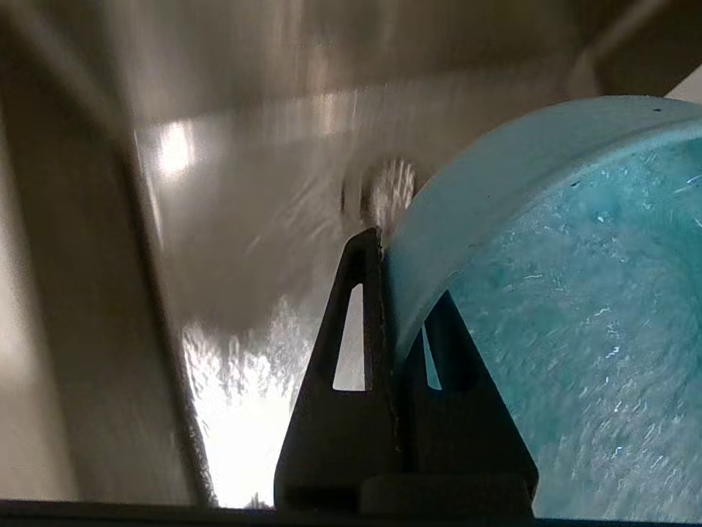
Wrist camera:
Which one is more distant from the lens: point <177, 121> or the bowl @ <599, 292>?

Point <177, 121>.

